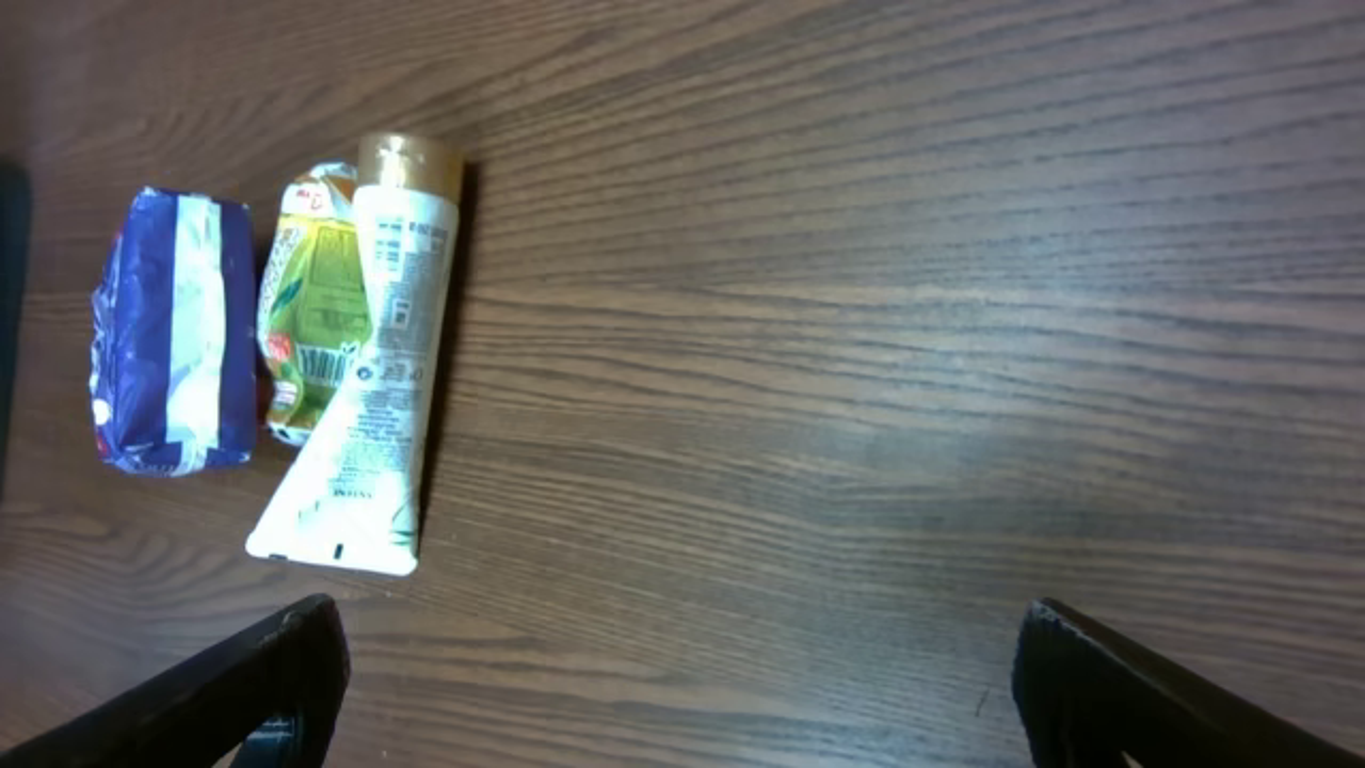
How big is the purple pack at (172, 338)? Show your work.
True span ≈ 13.3 cm
Edges: (172, 193), (172, 474)
Span in the image = 474 - 193 = 281 px
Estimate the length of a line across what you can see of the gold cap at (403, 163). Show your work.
True span ≈ 4.5 cm
Edges: (358, 155), (459, 173)
Span in the image = √((459 - 358)² + (173 - 155)²) = 103 px
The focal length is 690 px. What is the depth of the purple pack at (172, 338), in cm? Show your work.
Distance from the camera = focal length · true span / span in the image = 690 · 13.3 / 281 = 32.7 cm
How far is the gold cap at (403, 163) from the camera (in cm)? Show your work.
Distance from the camera = focal length · true span / span in the image = 690 · 4.5 / 103 = 30.1 cm
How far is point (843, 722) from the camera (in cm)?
26.1
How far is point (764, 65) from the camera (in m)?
0.283
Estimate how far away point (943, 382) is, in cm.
25.0
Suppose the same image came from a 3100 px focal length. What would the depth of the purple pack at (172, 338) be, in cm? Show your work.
Distance from the camera = focal length · true span / span in the image = 3100 · 13.3 / 281 = 146.7 cm
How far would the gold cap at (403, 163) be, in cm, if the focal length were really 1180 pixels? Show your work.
Distance from the camera = focal length · true span / span in the image = 1180 · 4.5 / 103 = 51.6 cm
